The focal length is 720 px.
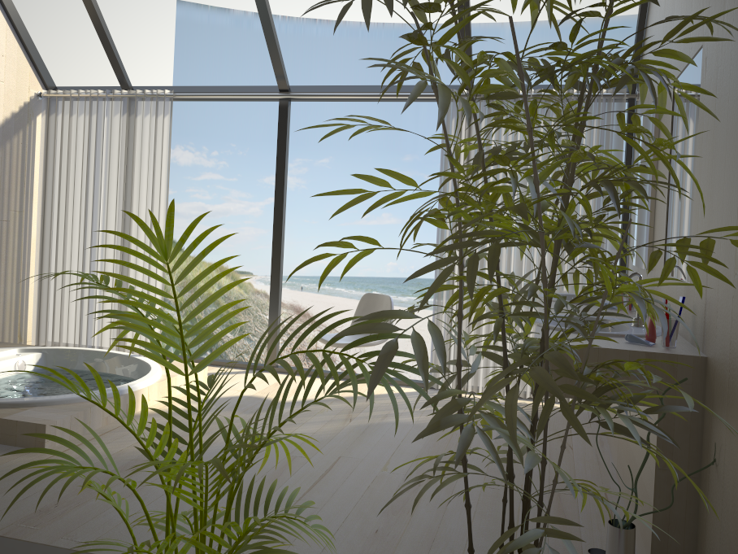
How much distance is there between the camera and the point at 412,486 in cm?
136

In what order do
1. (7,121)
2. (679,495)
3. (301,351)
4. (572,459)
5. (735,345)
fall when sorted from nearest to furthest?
1. (301,351)
2. (735,345)
3. (679,495)
4. (572,459)
5. (7,121)

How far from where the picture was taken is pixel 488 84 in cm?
120

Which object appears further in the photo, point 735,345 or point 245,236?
point 245,236

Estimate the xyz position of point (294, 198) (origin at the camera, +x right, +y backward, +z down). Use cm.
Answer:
(-160, -1541, -168)

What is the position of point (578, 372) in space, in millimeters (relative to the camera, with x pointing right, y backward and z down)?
(387, -1350, 175)

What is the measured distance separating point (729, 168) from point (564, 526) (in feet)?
5.03

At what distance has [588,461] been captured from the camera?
12.2 ft

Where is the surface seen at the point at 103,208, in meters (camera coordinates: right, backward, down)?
(-2.10, -5.63, -0.54)

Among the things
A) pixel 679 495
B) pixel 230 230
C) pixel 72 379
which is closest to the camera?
pixel 679 495

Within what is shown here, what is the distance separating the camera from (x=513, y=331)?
1.43m

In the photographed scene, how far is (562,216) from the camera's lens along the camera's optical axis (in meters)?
1.32

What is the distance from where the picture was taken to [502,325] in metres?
1.37

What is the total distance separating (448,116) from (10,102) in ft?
11.0

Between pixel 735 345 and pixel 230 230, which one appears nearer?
pixel 735 345

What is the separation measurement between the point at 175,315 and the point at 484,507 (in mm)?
12604

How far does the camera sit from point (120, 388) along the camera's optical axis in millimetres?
4051

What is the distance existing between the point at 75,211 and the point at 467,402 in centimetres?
517

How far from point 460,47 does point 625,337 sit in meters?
1.51

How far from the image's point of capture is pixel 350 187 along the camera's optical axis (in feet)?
50.8

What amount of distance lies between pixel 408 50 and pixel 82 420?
2964 mm

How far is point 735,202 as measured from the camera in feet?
6.60
